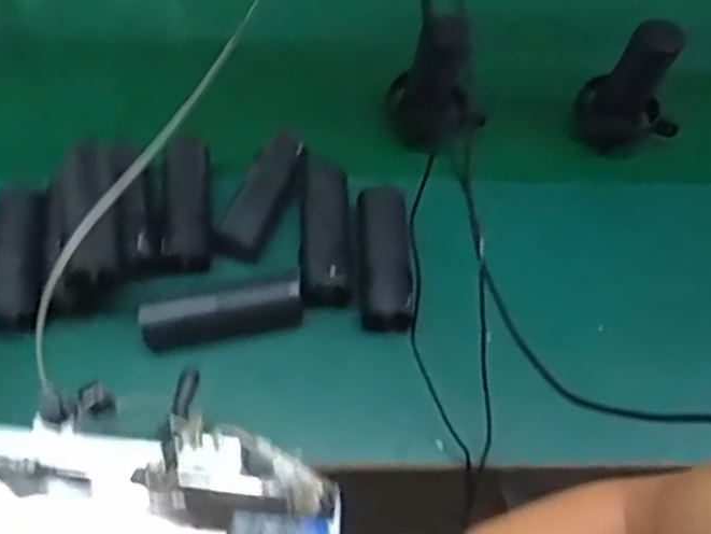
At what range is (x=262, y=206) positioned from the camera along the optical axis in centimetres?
78.4

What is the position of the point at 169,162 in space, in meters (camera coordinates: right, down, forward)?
(-0.210, -0.118, 0.795)

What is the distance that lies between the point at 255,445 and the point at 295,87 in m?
0.62

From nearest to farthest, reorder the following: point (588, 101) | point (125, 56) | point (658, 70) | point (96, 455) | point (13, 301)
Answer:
point (96, 455), point (13, 301), point (658, 70), point (588, 101), point (125, 56)

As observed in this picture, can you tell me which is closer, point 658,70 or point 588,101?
point 658,70

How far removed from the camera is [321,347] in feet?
2.45

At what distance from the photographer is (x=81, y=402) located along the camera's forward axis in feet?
1.96

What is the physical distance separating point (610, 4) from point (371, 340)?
0.86 metres

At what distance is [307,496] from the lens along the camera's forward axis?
463 millimetres

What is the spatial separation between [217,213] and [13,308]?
22.7cm

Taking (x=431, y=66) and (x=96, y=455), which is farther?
(x=431, y=66)

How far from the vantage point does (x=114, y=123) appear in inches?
58.06

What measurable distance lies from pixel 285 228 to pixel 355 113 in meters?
0.24

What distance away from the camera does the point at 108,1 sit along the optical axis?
4.271 feet

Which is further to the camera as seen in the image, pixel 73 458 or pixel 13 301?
pixel 13 301

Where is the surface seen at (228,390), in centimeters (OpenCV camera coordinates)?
(-12.9, 12.5, 72.1)

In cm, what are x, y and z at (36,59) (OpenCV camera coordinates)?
(-64.0, -41.5, 140.6)

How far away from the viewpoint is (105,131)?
1487 millimetres

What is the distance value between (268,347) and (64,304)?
0.680 ft

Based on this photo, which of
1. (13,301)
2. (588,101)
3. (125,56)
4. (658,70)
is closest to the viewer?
(13,301)

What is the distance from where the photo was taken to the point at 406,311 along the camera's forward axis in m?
0.72

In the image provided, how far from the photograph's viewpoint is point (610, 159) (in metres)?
0.95

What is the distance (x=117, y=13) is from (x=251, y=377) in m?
0.89
